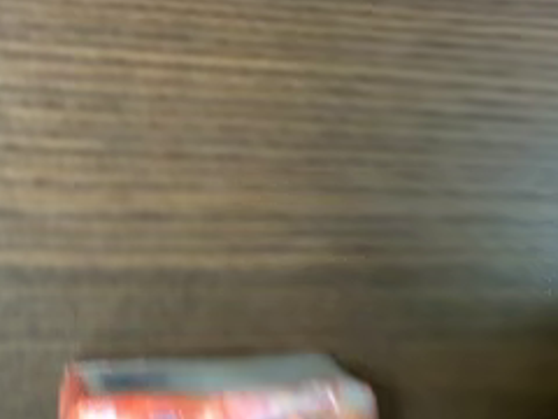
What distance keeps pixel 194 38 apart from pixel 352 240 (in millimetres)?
50

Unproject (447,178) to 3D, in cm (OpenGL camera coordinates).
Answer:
(3.5, 0.6, -16.1)

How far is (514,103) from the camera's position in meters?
0.164

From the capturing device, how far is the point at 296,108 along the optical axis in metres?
0.152

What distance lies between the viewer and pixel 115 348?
14.4cm

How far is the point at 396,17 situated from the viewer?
0.157 metres

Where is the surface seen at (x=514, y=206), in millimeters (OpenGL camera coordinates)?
(50, 0, -165)

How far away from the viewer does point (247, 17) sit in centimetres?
14.9

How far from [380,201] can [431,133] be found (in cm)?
1.7

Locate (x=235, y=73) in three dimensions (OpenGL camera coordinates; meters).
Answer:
(-0.009, 0.026, -0.148)

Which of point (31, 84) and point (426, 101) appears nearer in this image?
point (31, 84)

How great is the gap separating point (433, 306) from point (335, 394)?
3.5 centimetres

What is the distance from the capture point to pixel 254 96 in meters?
0.150

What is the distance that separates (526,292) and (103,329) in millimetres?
91

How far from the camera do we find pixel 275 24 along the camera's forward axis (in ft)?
0.493

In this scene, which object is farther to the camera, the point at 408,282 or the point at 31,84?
the point at 408,282

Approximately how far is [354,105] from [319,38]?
0.015 meters

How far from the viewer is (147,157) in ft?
0.474

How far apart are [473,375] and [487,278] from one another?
2.1 centimetres

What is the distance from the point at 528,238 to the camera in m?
0.166
